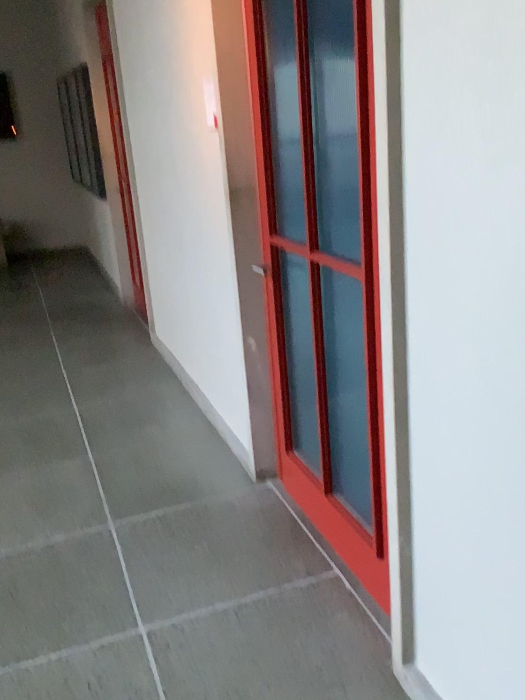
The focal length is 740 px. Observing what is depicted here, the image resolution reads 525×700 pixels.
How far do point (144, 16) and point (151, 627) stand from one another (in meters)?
3.05

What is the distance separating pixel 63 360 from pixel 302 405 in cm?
259

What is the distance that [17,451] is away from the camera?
3.64 metres

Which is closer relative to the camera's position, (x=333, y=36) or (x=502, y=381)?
(x=502, y=381)

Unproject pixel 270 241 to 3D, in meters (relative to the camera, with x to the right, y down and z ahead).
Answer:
(0.03, -0.41, 2.81)

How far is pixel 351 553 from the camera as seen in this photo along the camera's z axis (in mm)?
2277

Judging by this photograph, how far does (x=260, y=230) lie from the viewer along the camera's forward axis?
2.81 m

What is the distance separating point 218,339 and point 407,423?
5.50 feet

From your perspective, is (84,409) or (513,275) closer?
(513,275)

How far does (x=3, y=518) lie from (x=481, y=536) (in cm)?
212

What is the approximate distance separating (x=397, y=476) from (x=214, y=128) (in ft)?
5.26

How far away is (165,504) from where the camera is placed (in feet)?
10.1

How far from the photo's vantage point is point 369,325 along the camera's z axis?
1.86 m

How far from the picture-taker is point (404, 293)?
5.70 feet

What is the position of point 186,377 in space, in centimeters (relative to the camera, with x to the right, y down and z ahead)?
(-44, 16, 435)

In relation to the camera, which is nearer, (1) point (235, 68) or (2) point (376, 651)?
(2) point (376, 651)

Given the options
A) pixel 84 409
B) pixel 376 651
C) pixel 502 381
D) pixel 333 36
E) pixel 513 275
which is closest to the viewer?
pixel 513 275

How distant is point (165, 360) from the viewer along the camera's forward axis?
15.7 feet

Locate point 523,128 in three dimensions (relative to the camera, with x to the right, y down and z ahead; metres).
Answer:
(0.44, -0.38, 1.25)

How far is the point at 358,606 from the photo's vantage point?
92.4 inches

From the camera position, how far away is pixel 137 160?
4849 millimetres

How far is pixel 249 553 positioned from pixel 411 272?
1.41 m

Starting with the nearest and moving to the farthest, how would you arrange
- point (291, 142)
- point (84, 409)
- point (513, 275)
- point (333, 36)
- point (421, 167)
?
point (513, 275)
point (421, 167)
point (291, 142)
point (333, 36)
point (84, 409)
